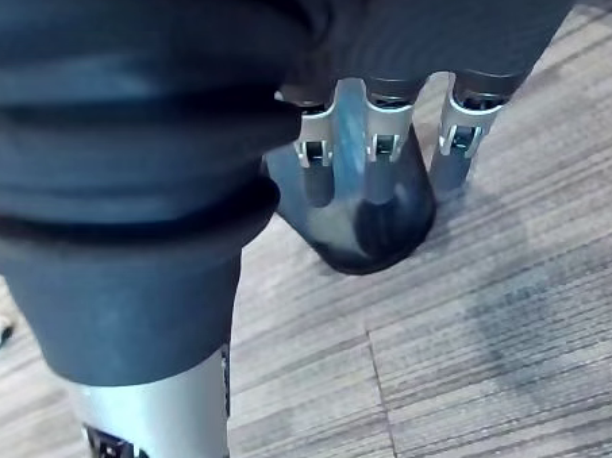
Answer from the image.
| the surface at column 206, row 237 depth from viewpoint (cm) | 7.1 |
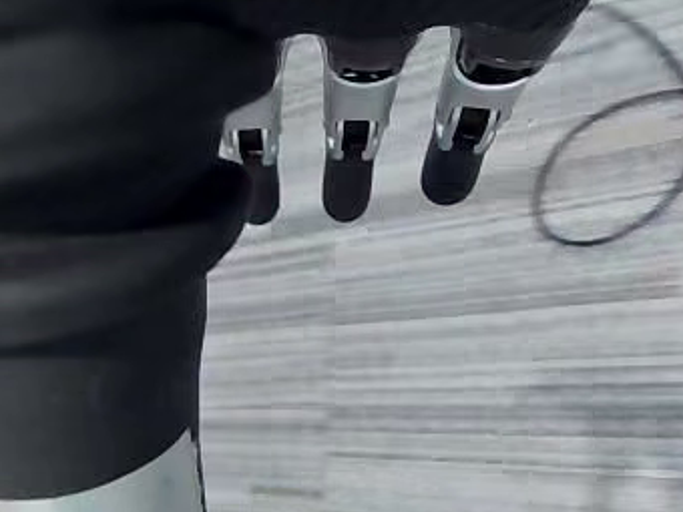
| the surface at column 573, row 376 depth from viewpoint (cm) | 59.3 |
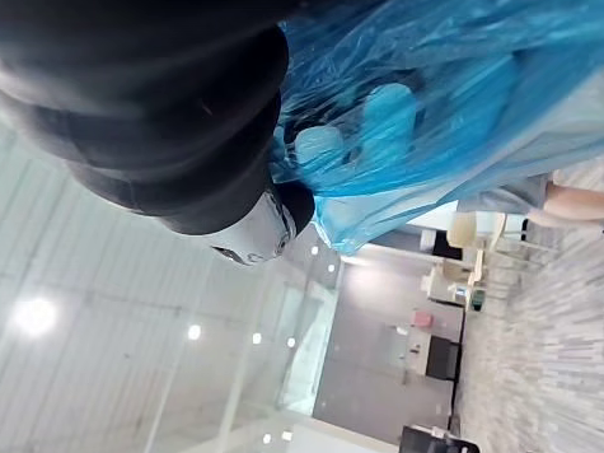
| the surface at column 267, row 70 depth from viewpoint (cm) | 8.3 |
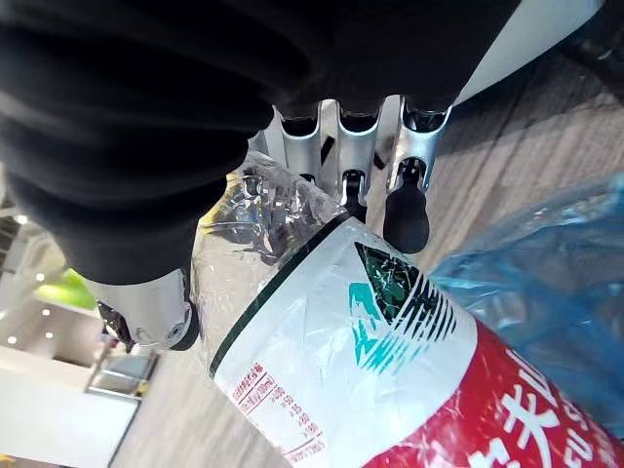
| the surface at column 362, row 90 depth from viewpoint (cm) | 6.7 |
